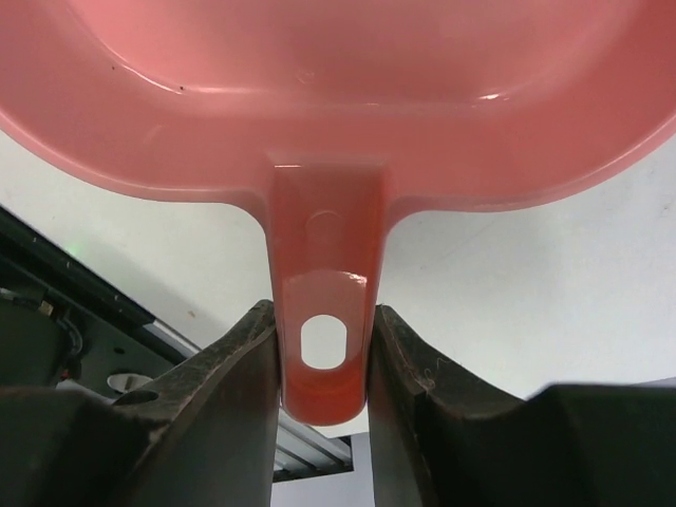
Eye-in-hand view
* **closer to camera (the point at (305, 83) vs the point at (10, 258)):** The point at (305, 83)
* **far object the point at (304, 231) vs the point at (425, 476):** The point at (304, 231)
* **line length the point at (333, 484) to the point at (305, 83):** 38.9 cm
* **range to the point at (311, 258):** 10.1 cm
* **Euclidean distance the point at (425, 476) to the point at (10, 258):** 19.9 cm
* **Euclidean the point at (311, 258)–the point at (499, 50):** 6.3 cm
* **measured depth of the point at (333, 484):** 40.8 cm
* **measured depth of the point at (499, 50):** 10.3 cm
